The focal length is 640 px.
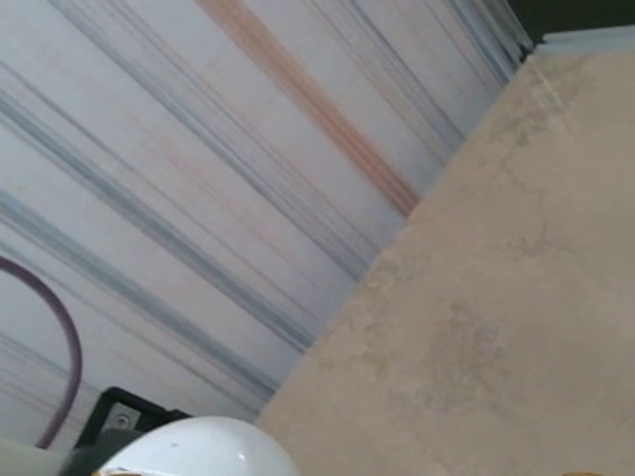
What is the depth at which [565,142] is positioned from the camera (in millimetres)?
656

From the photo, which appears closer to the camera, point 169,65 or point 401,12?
point 169,65

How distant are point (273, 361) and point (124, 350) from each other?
18.3 cm

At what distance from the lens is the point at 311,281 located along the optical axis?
0.80 m

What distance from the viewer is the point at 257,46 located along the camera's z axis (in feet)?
2.35

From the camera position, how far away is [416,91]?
2.686 ft

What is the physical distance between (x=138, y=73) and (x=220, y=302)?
26.6cm

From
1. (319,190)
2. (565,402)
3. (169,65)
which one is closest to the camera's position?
(565,402)

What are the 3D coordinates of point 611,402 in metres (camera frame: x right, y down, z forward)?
(0.212, 0.118, 0.443)

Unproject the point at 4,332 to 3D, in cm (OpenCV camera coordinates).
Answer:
(-31.6, 9.6, 65.3)

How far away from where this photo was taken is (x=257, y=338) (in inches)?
30.76

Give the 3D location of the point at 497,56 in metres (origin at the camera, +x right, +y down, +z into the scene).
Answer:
(0.244, -0.244, 0.863)

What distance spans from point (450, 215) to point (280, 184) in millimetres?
202

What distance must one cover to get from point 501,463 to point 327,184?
0.41 m

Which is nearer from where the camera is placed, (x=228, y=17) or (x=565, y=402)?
(x=565, y=402)

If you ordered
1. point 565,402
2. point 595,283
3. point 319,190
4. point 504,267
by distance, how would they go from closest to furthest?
point 565,402 < point 595,283 < point 504,267 < point 319,190

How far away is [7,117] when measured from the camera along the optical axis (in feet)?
2.04

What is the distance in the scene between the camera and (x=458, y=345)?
0.58 m

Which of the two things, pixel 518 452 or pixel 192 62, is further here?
pixel 192 62

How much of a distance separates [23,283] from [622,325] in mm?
560

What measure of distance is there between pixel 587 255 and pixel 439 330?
0.504ft

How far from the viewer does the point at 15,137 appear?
0.63 meters

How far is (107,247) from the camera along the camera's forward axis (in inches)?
26.95
